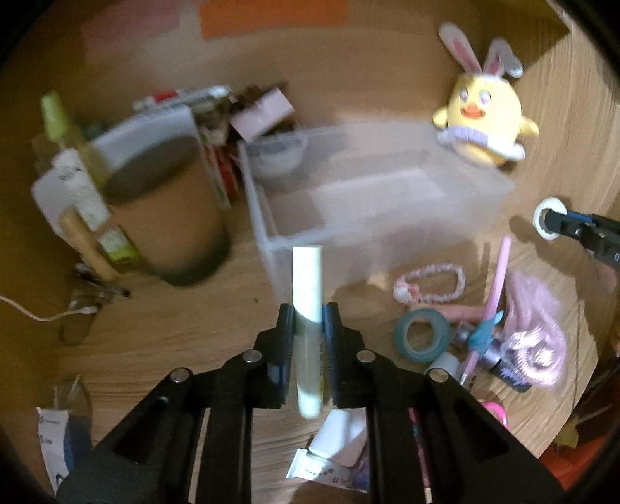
**What's the range from the camera to the pale green tube at (307, 287)? Use cm.**
11.2

**I want to know how far the brown round container at (167, 217) is from the camera. Use cm.**
14.8

**Who's farther from the camera here, pixel (306, 256) or pixel (254, 382)?**
pixel (306, 256)

**Check whether the distance from the camera to pixel (282, 316) is below 4 cm.**
No.

**I need to know which is nearer the camera, pixel (186, 69) or pixel (220, 316).**
pixel (220, 316)

